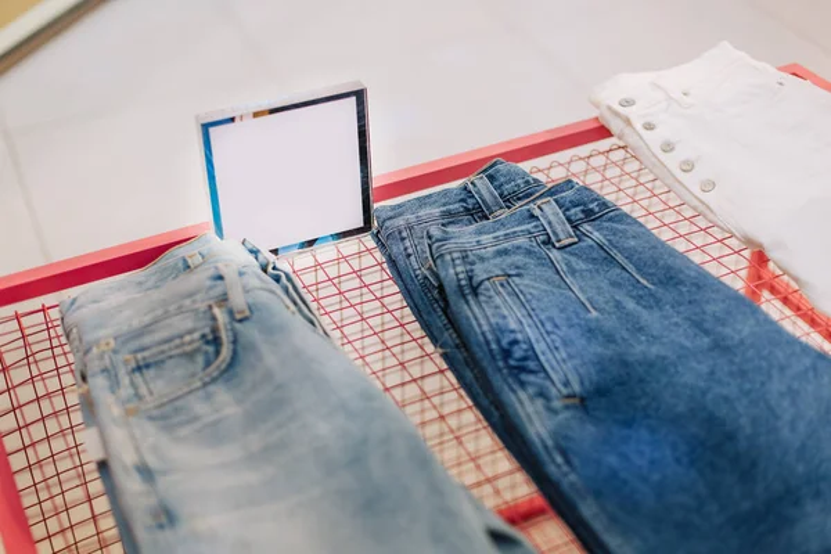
the jeans waistband at <164, 288> depth from viewpoint: 1.28m
the point at <297, 150> depth value: 1.39m
distance the jeans belt loop at <234, 291> to the jeans waistband at <164, 288>: 0.08m
